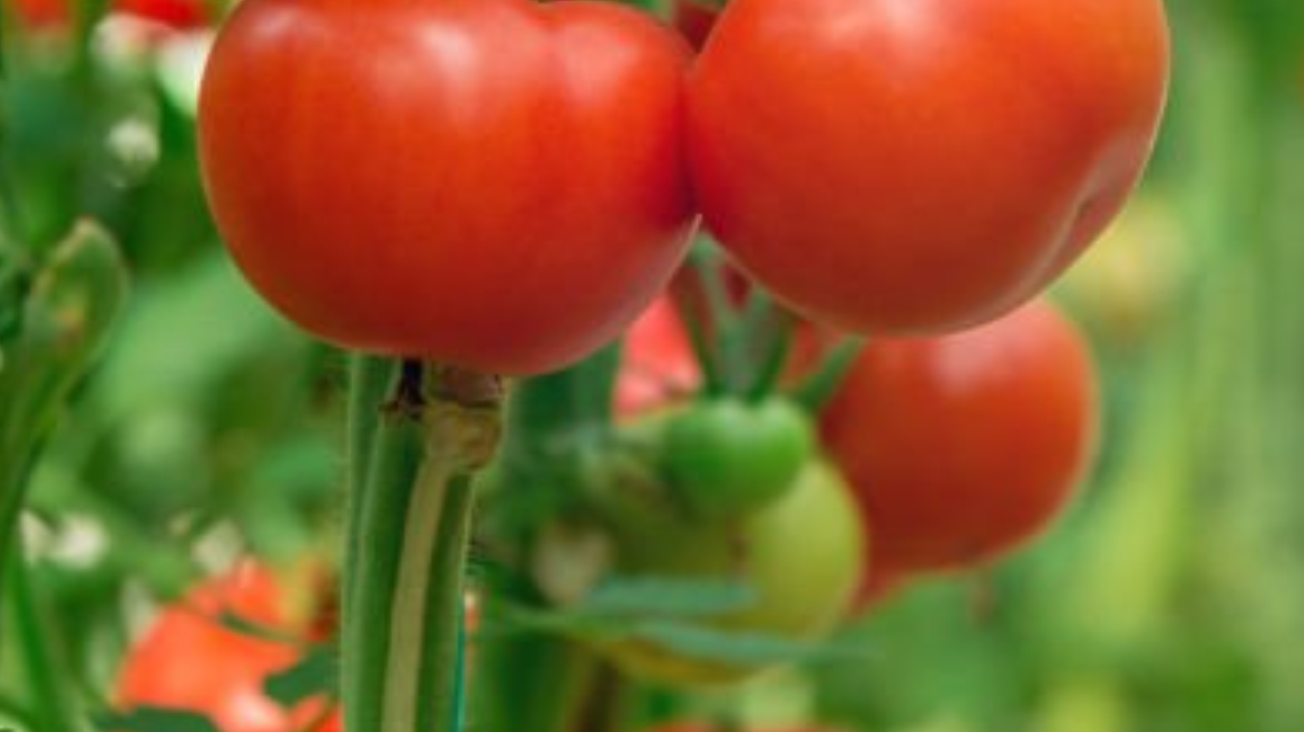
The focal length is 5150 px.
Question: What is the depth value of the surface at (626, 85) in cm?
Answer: I'd estimate 65.1 centimetres.

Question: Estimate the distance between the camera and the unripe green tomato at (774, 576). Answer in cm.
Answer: Maybe 80.8 centimetres.

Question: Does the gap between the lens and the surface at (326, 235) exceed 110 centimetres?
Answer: no

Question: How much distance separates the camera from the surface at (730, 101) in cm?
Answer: It's about 64.9 centimetres away.

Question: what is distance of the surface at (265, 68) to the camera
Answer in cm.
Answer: Depth: 64.9 centimetres.

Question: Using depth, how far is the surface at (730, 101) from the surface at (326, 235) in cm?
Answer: They're about 5.4 centimetres apart.

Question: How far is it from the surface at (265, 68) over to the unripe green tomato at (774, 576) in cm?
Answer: roughly 19.0 centimetres

